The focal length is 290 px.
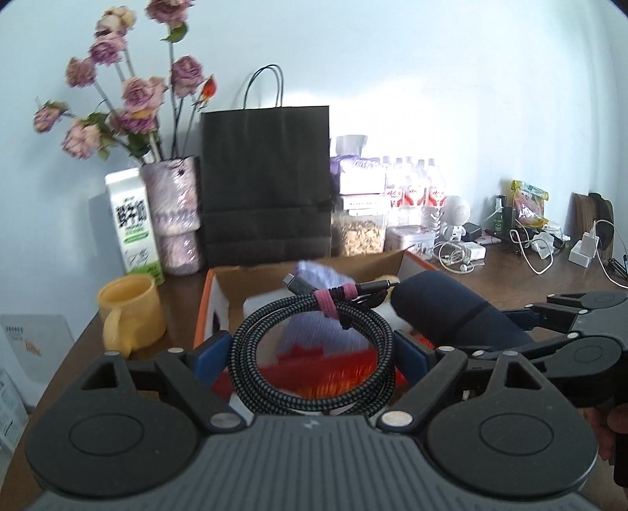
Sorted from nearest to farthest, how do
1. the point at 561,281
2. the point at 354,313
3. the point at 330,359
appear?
the point at 354,313 → the point at 330,359 → the point at 561,281

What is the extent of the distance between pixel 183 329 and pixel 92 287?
50.0cm

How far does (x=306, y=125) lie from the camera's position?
515 mm

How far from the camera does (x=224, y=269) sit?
17.07 inches

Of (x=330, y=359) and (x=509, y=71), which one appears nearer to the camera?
(x=330, y=359)

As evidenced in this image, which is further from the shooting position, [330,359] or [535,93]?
[535,93]

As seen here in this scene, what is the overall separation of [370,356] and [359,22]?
2.371 ft

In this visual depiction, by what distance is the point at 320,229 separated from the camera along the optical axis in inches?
23.24

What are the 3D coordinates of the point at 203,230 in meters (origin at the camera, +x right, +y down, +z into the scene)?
(-0.216, -0.064, 0.558)

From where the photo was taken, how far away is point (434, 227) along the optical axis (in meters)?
0.719

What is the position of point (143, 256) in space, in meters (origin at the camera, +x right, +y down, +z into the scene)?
(-0.325, -0.012, 0.499)

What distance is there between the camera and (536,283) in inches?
19.81

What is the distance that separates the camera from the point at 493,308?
20.0 centimetres

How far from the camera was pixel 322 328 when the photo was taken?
1.015ft

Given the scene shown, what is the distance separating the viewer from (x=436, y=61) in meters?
0.592

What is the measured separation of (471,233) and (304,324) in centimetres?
63.0

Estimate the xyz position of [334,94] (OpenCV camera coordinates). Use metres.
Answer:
(0.053, -0.386, 0.596)

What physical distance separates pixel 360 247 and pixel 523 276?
0.392 m

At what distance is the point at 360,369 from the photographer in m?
0.263

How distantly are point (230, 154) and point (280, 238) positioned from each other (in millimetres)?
195

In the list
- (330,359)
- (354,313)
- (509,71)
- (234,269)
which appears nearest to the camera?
(354,313)

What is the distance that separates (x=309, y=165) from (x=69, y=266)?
714 mm

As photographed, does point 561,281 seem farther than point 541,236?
No
